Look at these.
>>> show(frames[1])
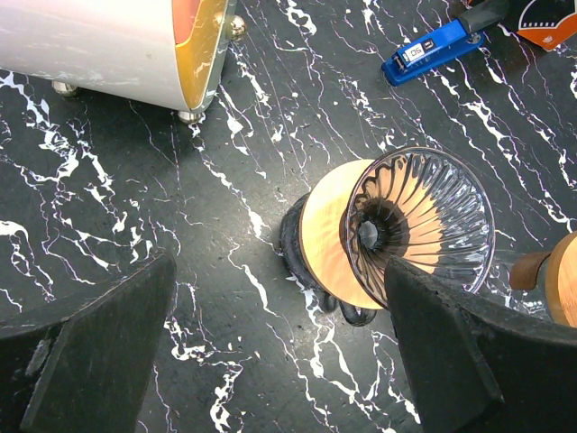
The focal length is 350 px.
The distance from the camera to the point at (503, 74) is 46.0 cm.
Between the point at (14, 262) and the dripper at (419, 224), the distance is 36.7 cm.
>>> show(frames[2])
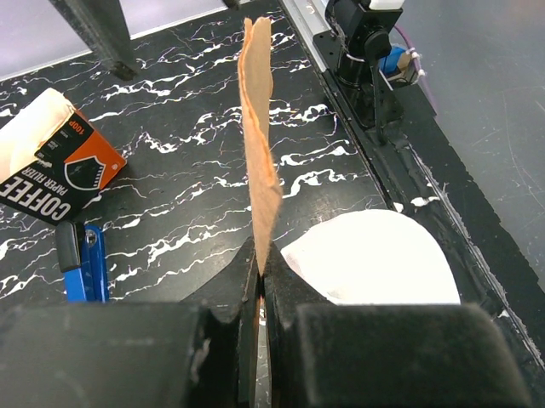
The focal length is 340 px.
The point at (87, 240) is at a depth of 44.0 cm.
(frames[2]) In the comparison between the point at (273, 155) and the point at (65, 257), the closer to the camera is the point at (65, 257).
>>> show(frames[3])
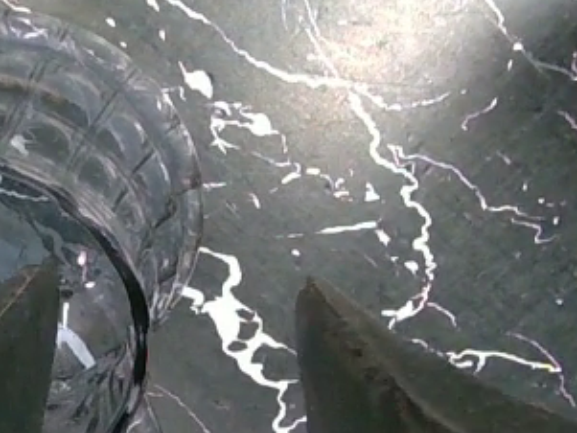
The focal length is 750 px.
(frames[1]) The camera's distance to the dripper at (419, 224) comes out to 27.9 cm.
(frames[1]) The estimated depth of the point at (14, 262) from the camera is 33.0 cm.
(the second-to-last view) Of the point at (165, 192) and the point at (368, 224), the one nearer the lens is the point at (368, 224).
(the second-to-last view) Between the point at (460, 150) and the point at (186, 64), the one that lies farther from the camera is the point at (186, 64).
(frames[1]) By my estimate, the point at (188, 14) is 19.9 cm from the camera.
